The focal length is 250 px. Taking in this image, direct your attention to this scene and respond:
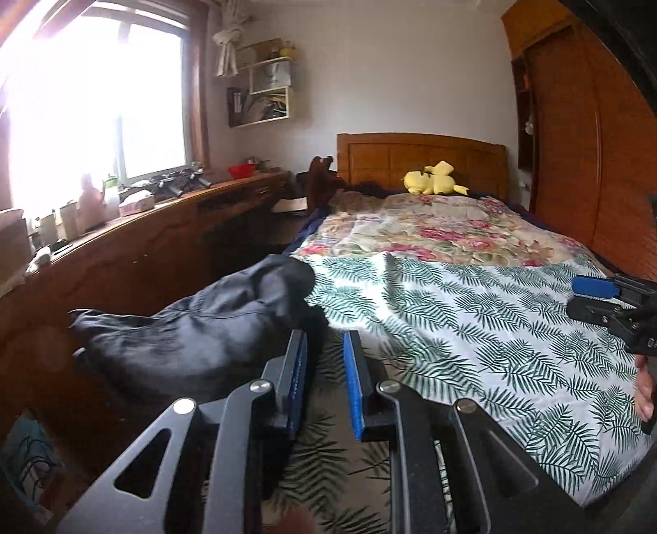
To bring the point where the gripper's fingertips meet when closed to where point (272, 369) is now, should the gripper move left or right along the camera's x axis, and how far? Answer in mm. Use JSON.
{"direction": "left", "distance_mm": 21}

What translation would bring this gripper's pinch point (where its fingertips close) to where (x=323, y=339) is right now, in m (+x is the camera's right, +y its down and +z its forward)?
(-0.003, 0.084, 0.310)

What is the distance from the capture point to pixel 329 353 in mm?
426

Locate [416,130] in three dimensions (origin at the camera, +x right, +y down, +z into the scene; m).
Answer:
(0.761, -1.190, 1.759)

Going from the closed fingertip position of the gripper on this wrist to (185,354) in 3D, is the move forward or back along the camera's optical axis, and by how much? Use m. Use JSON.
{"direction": "forward", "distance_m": 0.085}

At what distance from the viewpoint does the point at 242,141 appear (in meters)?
2.007

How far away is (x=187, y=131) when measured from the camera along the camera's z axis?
1.414 m

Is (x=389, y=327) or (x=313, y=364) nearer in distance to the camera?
(x=313, y=364)

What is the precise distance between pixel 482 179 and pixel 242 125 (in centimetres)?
206.8

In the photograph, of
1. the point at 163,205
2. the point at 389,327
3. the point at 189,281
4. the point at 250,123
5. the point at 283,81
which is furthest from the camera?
the point at 250,123

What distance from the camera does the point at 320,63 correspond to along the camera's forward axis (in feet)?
5.298

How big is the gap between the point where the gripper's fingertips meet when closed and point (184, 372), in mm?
148

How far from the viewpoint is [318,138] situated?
1.956m

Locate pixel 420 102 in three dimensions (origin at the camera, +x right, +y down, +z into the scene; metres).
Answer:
(0.790, -1.413, 1.638)

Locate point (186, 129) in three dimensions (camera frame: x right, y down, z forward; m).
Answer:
(-1.006, -1.036, 1.402)

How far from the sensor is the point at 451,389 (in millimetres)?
328

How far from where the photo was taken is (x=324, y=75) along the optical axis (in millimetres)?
1670

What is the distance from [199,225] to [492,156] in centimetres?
222.4

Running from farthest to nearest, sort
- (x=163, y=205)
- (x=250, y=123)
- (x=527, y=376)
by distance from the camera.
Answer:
1. (x=250, y=123)
2. (x=163, y=205)
3. (x=527, y=376)

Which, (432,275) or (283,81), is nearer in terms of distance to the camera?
(432,275)

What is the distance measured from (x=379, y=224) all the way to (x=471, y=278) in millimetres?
642

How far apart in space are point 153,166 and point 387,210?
1519 millimetres

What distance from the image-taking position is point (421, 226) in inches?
47.21

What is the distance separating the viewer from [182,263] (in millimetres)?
955

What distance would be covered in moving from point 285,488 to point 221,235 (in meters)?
1.227

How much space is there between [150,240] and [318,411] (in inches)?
33.46

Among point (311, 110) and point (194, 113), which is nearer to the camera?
point (194, 113)
